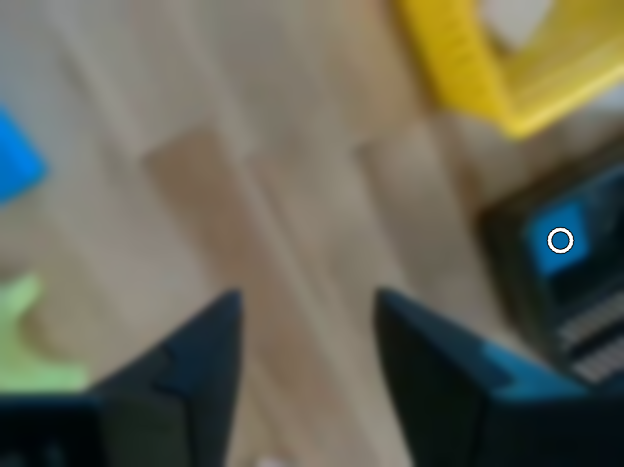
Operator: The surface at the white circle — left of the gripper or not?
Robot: No.
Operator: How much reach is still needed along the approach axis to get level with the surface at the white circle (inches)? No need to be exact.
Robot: 5
